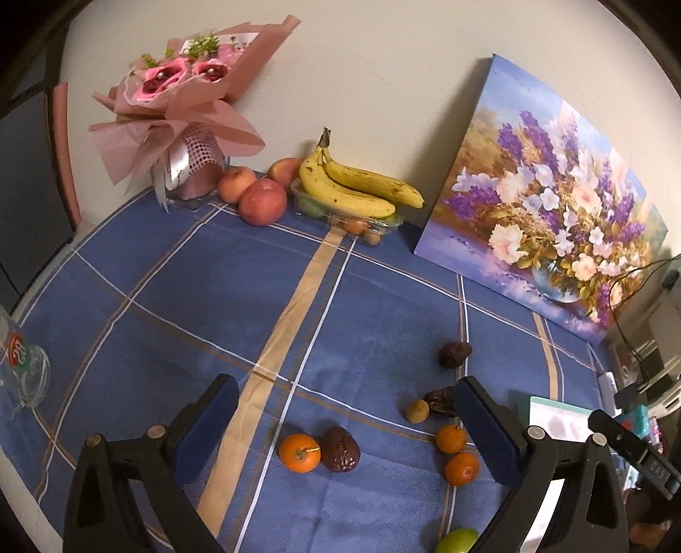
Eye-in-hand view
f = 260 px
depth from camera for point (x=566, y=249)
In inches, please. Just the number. 14.1
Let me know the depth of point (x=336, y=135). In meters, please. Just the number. 0.408
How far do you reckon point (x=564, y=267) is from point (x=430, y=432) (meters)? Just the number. 0.417
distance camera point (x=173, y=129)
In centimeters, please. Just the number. 20.4
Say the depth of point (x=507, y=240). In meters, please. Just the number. 0.387
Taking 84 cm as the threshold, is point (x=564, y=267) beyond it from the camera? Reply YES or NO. NO
